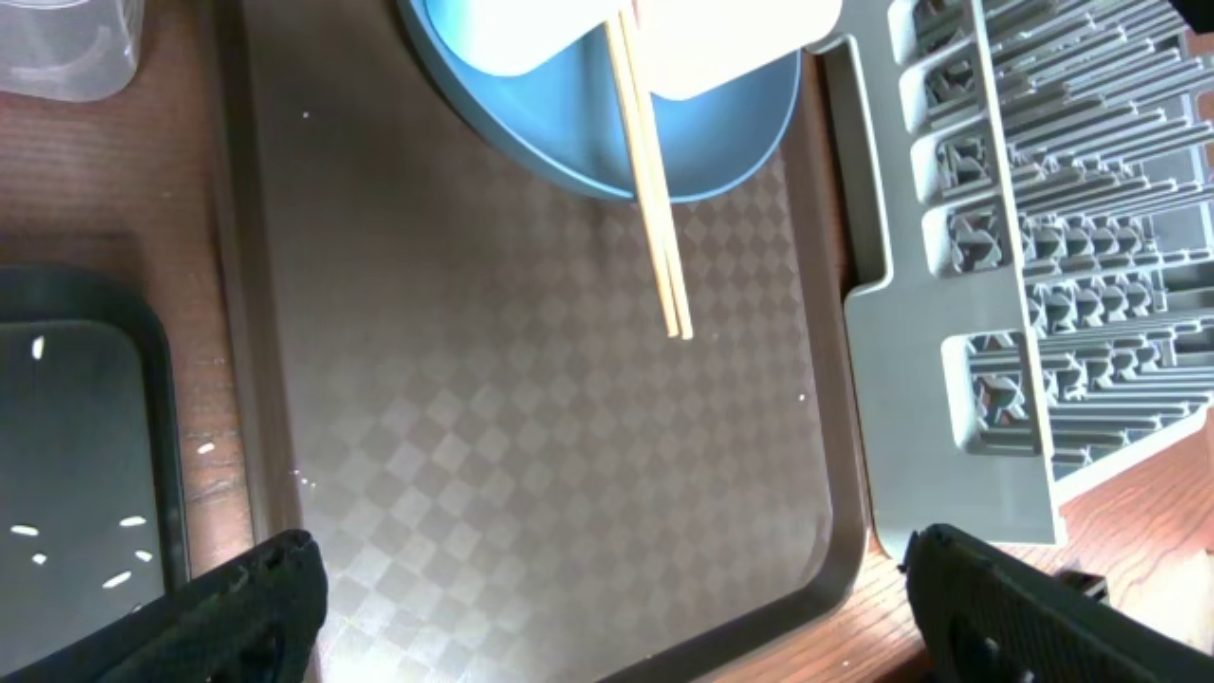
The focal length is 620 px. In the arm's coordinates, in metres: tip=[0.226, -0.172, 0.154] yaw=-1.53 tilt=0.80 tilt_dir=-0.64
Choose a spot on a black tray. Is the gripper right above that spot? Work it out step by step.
Black tray: at (90, 463)
Spot straight below the gripper: (376, 479)
Offset right in the image ≈ -0.085 m
Offset up in the image ≈ 0.007 m
Image right, in the arm's axes = (cos(yaw), sin(yaw)) = (cos(-1.53), sin(-1.53)) = (0.041, -0.999)
Image up, in the arm's axes = (-sin(yaw), cos(yaw)) = (0.999, 0.041)
Move = offset right × image right + offset up × image up = -0.085 × (0.041, -0.999) + 0.007 × (0.999, 0.041) = (0.004, 0.085) m
Goal = tip + move = (0.226, -0.172) + (0.004, 0.085) = (0.230, -0.087) m
Distance to move = √(0.004² + 0.085²) = 0.085 m
Lined up (within 0.02 m)? 0.085 ≥ 0.02, so no
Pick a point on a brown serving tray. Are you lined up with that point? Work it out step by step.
Brown serving tray: at (566, 480)
Spot straight below the gripper: (376, 479)
Offset right in the image ≈ 0.080 m
Offset up in the image ≈ -0.004 m
Image right, in the arm's axes = (cos(yaw), sin(yaw)) = (cos(-1.53), sin(-1.53)) = (0.041, -0.999)
Image up, in the arm's axes = (-sin(yaw), cos(yaw)) = (0.999, 0.041)
Move = offset right × image right + offset up × image up = 0.080 × (0.041, -0.999) + (-0.004) × (0.999, 0.041) = (-0.001, -0.080) m
Goal = tip + move = (0.226, -0.172) + (-0.001, -0.080) = (0.225, -0.252) m
Distance to move = √((-0.001)² + (-0.080)²) = 0.080 m
Lined up (within 0.02 m)? 0.080 ≥ 0.02, so no
